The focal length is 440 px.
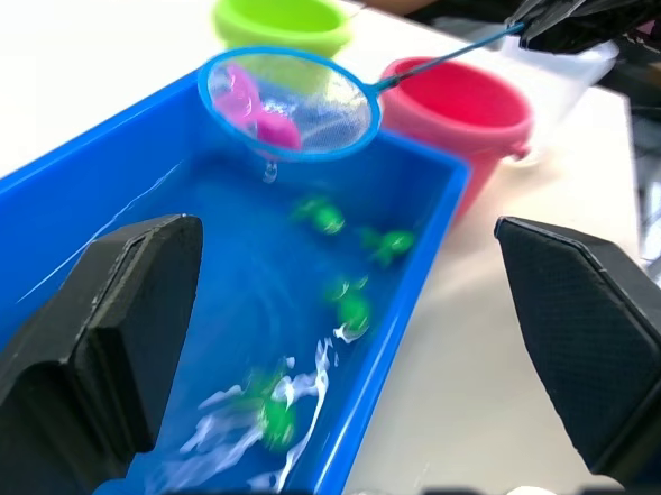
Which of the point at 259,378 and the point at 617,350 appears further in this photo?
the point at 259,378

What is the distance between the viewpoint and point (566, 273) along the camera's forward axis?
7.4 cm

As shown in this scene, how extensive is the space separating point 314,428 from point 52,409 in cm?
15.8

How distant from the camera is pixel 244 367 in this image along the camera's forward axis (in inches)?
8.42

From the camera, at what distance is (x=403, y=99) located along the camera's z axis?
27.4 cm

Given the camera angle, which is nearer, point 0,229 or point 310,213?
point 0,229

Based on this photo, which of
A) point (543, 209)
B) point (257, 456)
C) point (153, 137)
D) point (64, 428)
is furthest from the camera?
point (543, 209)

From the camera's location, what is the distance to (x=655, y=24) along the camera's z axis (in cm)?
22.5

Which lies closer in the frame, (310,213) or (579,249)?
(579,249)

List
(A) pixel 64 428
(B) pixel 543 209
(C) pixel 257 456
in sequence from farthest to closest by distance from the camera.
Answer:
(B) pixel 543 209, (C) pixel 257 456, (A) pixel 64 428

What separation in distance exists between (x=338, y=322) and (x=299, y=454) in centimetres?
7.4

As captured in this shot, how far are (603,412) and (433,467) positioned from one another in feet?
0.525

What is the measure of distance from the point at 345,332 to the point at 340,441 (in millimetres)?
92

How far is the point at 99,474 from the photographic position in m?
0.064

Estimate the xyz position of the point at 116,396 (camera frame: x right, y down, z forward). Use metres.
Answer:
(-0.030, 0.021, 0.061)

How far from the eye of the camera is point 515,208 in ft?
1.259

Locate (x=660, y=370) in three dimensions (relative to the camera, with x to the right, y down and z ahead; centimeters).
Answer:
(4.2, 1.6, 5.7)

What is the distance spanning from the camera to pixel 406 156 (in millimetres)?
266

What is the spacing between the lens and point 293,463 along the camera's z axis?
0.185 meters

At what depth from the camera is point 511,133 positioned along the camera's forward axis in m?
0.270

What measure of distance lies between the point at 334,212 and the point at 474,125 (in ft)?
0.454

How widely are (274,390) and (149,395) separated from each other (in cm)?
14.8

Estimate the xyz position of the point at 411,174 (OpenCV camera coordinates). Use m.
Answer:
(0.049, -0.044, 0.270)
